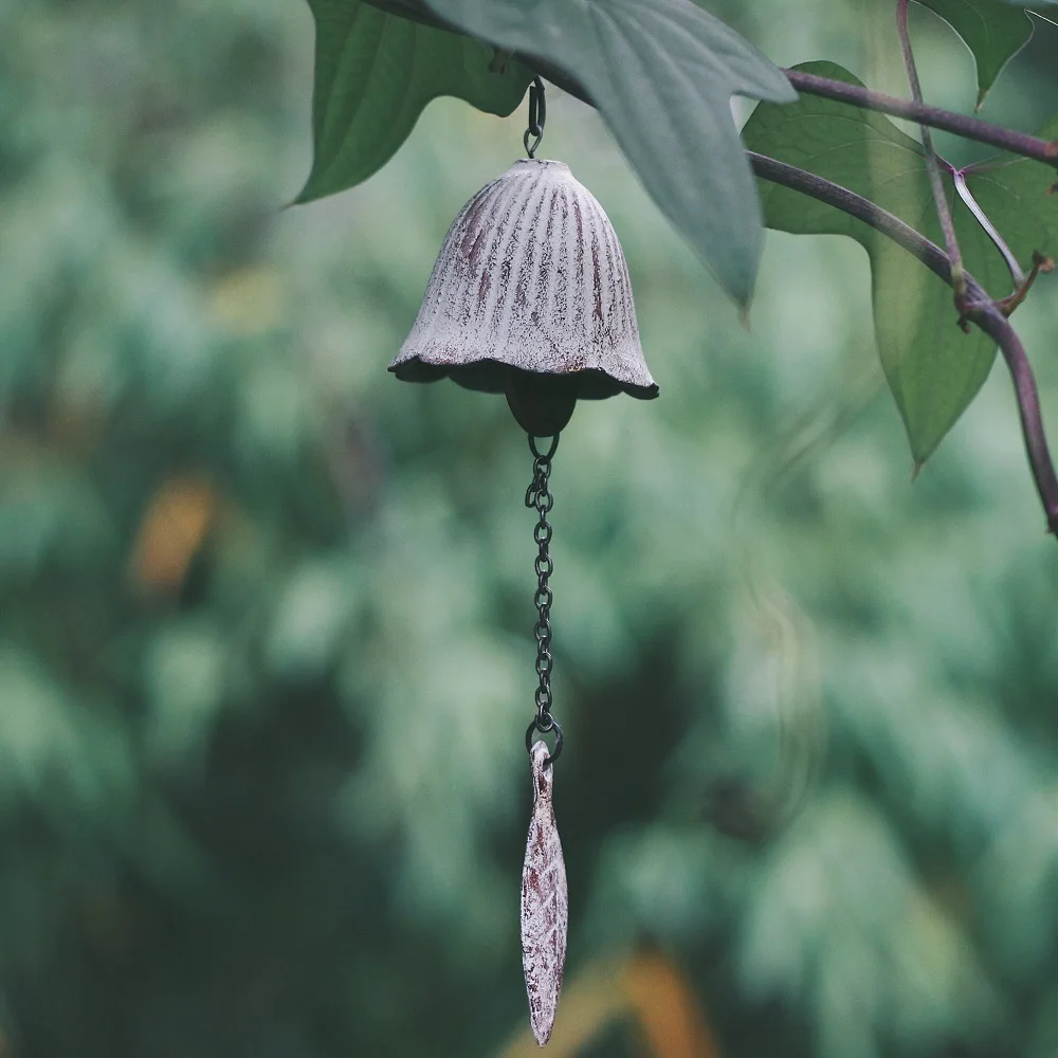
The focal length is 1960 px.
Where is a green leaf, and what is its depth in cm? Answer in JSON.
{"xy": [898, 278], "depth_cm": 46.9}
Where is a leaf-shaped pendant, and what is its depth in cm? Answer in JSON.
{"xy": [543, 900], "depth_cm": 44.2}
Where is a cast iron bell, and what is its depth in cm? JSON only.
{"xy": [545, 359], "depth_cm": 45.3}
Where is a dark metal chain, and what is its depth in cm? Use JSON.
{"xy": [545, 594], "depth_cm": 49.3}
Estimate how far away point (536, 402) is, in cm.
46.9
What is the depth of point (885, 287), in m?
0.470
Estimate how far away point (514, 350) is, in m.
0.454
